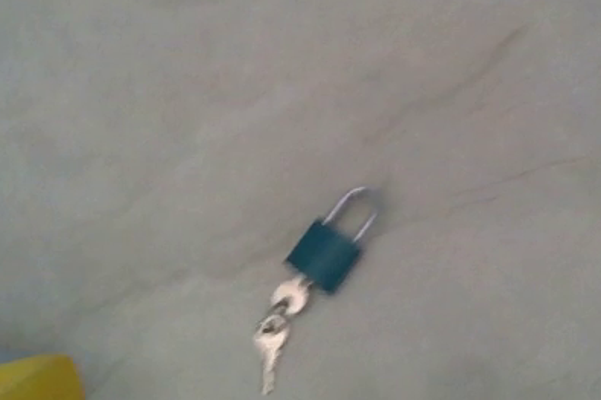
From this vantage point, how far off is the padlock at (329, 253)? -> 9.9 inches
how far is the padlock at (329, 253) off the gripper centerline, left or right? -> Left: 0.8 inches
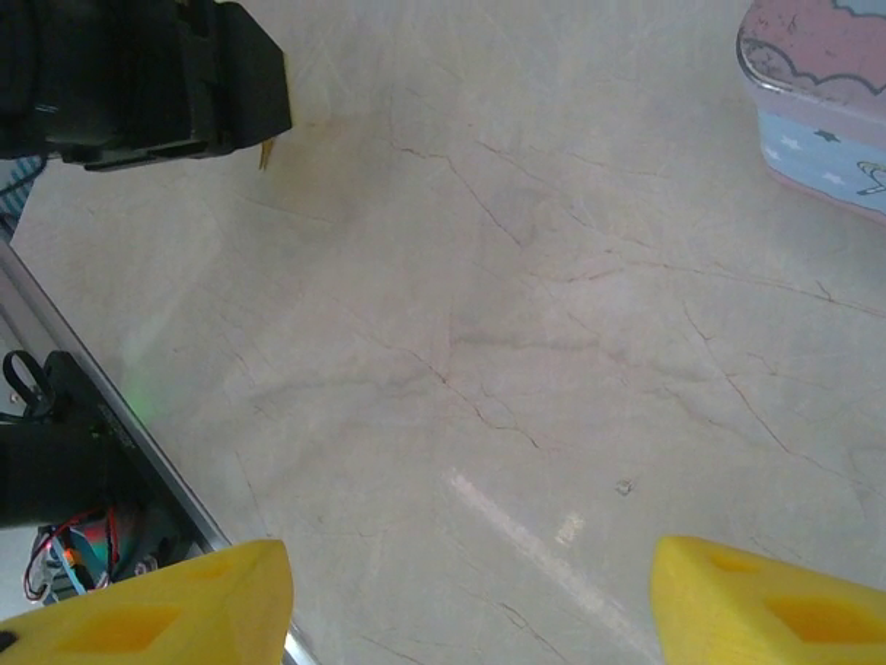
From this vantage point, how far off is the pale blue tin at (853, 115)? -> 4.9 inches
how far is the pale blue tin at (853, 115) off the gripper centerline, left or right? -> Right: 3.3 inches
